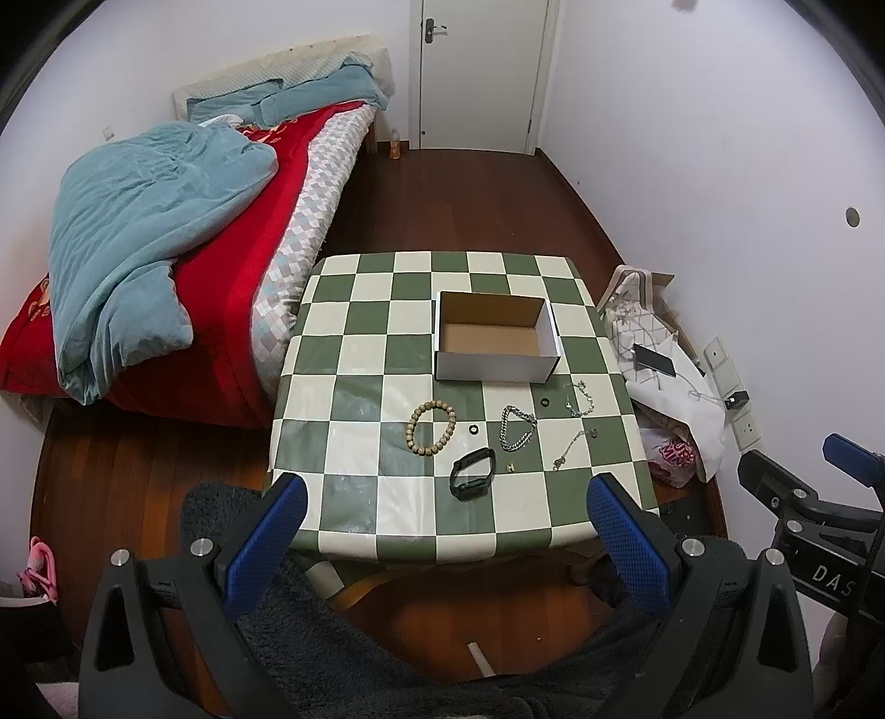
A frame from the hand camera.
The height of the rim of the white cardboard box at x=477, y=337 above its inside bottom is 2.7 inches.
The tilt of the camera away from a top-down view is 35 degrees.
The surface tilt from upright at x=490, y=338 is 90 degrees.
